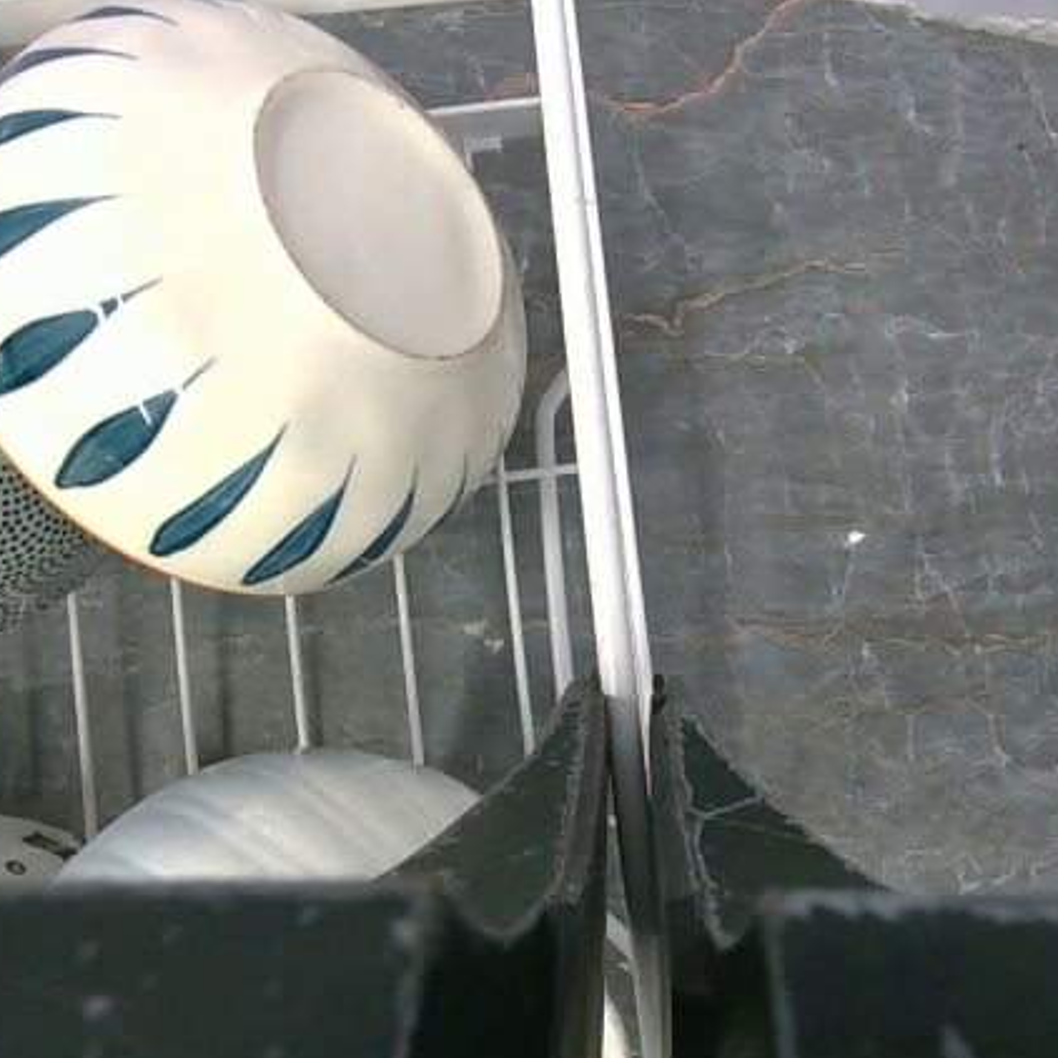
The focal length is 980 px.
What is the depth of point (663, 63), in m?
0.29
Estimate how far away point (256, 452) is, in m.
0.16
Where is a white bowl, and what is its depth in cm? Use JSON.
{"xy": [219, 269], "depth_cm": 14.7}
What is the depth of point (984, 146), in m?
0.29
